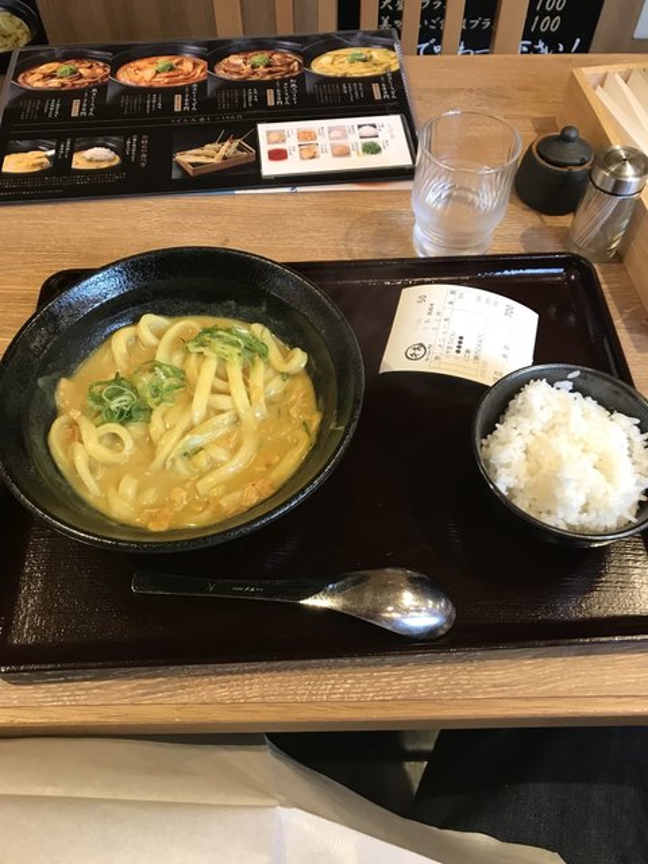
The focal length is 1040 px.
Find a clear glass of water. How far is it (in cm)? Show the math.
Location: (462, 181)
Edge pixels: (443, 254), (481, 112)
Size in the image = √((481 − 443)² + (254 − 112)²) = 147 px
Actual size ≈ 10.2 cm
Depth = focal length × actual size / size in the image = 1040 × 10.2 / 147 = 72.2 cm
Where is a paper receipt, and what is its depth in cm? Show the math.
Location: (459, 334)
Edge pixels: (392, 331), (535, 336)
Size in the image = √((535 − 392)² + (336 − 331)²) = 143 px
Actual size ≈ 9.2 cm
Depth = focal length × actual size / size in the image = 1040 × 9.2 / 143 = 66.9 cm
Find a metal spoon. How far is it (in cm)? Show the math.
Location: (342, 594)
Edge pixels: (134, 578), (452, 608)
Size in the image = √((452 − 134)² + (608 − 578)²) = 319 px
Actual size ≈ 17.1 cm
Depth = focal length × actual size / size in the image = 1040 × 17.1 / 319 = 55.7 cm
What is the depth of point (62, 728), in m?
0.551
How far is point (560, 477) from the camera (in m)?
0.566
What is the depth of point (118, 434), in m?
0.604
